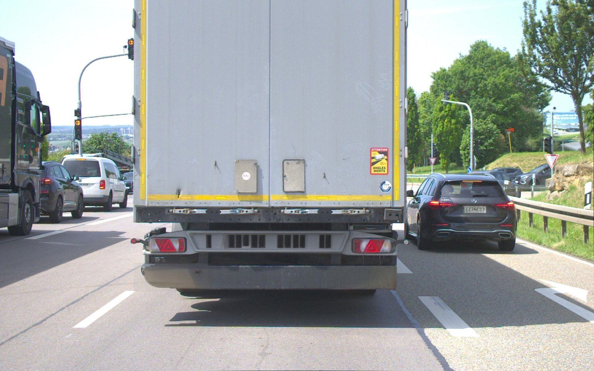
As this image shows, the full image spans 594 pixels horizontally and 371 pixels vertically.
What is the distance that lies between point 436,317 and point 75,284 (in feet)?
16.1

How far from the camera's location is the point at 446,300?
1246 centimetres

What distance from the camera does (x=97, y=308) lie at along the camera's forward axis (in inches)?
456

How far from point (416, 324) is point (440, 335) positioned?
0.51 meters

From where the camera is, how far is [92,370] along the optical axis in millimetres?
7942

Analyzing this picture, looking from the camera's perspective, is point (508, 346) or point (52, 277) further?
point (52, 277)

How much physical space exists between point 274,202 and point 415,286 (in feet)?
15.7

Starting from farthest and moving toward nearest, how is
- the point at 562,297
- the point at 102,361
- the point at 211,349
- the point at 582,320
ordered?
the point at 562,297
the point at 582,320
the point at 211,349
the point at 102,361

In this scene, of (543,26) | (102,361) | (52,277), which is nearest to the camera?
(102,361)

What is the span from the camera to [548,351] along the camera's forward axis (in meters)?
8.97

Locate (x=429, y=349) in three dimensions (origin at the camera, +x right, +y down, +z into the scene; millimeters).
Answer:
(1142, 1415, 9011)

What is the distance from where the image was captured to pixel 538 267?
16.7 metres

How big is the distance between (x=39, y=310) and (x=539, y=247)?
12569 millimetres

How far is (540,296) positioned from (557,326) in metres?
2.54

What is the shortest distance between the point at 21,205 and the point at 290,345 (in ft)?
45.5

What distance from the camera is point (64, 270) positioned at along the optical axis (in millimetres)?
15341

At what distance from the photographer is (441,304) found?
39.6 ft

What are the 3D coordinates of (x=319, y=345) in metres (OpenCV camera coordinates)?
(0.21, 1.41, 9.22)

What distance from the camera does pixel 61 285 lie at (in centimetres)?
1343

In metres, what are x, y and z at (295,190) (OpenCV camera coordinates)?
(0.01, 0.08, 9.86)

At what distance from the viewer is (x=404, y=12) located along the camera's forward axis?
9.60 m

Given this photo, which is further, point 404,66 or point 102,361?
point 404,66

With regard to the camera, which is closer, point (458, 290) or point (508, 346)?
point (508, 346)
